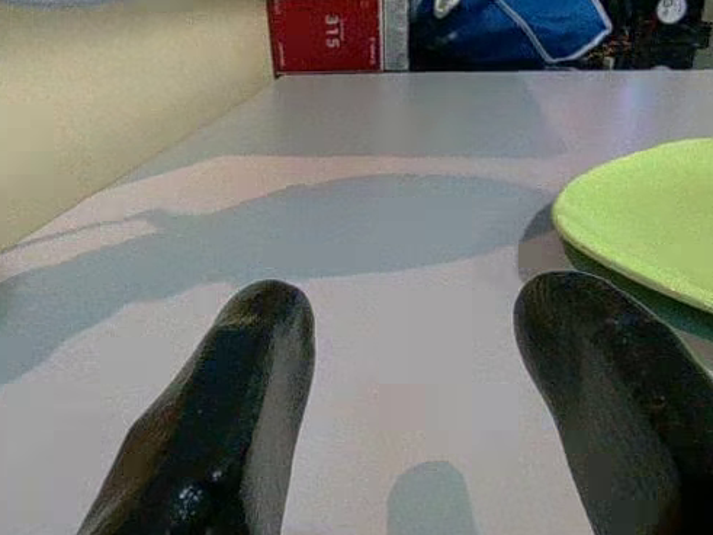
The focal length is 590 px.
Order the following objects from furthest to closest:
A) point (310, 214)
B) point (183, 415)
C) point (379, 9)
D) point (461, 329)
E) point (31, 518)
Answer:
point (379, 9) → point (310, 214) → point (461, 329) → point (31, 518) → point (183, 415)

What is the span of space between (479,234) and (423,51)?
63.7 centimetres

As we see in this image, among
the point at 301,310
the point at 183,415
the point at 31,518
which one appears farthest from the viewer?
the point at 31,518

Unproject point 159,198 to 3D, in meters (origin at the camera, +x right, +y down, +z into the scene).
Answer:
(-0.121, -0.043, 0.364)

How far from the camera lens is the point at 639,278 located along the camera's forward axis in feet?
0.684

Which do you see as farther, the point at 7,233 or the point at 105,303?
the point at 7,233

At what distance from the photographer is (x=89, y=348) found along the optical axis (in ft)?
0.716

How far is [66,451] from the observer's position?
0.559ft

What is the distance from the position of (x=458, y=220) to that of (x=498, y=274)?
0.064 metres

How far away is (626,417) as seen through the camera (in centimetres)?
6.6

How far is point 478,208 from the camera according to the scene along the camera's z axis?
32.4cm

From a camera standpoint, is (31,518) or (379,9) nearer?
(31,518)

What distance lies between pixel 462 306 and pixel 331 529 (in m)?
0.113

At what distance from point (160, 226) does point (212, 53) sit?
390mm

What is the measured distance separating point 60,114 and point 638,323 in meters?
0.415

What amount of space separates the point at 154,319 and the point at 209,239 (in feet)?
0.261

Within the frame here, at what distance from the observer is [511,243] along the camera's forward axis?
280 millimetres

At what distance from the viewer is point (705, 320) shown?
0.208 meters

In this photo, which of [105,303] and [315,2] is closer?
[105,303]

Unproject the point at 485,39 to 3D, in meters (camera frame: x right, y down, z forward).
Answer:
(0.185, -0.326, 0.829)

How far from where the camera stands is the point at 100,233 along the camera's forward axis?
0.317 m

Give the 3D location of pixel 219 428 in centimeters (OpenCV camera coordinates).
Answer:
(-1.5, 1.7, 6.4)

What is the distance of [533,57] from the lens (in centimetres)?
83.6
